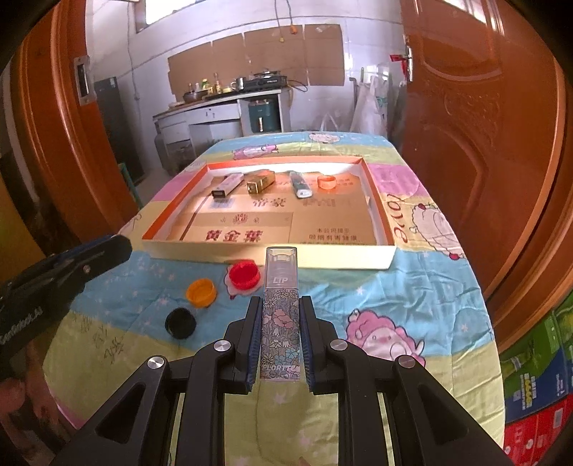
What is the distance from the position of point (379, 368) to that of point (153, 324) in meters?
0.214

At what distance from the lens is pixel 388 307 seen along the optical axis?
0.595 ft

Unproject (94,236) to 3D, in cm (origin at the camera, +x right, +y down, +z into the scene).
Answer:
(-32.2, -1.5, 27.7)

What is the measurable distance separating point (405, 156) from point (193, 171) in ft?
3.166

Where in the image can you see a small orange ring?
(327, 182)

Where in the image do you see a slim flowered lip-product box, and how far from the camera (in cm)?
[280, 315], 11.2 cm

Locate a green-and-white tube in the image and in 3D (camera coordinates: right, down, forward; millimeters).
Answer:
(300,186), at (26, -87, 317)

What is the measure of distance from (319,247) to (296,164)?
0.754ft

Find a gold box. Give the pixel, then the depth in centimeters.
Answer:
(260,181), 34.0 centimeters

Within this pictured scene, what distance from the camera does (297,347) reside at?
103mm

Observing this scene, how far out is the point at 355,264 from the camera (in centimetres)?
21.2

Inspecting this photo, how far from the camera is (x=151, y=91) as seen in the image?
177.4 centimetres

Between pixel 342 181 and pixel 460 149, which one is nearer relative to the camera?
pixel 342 181

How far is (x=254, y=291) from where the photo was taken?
0.212 m

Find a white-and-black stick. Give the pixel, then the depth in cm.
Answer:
[226, 186], 34.5 cm

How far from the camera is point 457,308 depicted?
16.5 cm

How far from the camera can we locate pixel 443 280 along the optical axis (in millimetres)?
191

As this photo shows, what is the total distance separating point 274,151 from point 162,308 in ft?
1.420

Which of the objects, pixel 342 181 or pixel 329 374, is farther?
pixel 342 181

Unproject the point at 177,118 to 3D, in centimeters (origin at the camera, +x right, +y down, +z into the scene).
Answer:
(-93.1, -112.2, 155.8)

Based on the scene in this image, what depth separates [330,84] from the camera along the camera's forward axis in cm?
160.7

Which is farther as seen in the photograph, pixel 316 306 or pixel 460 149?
pixel 460 149
